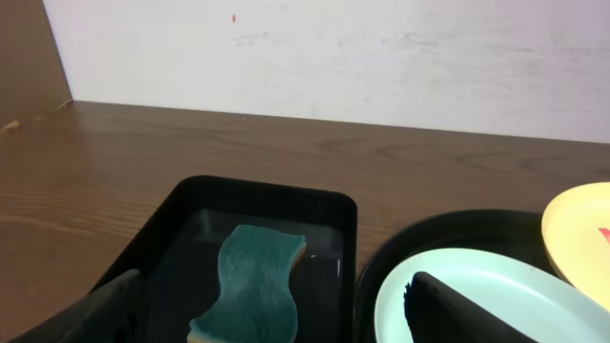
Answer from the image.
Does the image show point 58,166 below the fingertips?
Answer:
no
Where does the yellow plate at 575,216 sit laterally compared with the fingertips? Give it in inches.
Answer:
right by 11.6 in
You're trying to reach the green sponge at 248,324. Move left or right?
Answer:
left
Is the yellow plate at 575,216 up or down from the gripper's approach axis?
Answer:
down
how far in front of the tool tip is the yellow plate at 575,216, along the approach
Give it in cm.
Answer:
around 20.6 cm
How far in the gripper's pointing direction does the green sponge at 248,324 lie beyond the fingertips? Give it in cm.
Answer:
around 9.2 cm
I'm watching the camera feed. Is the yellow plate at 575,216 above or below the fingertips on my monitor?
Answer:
above
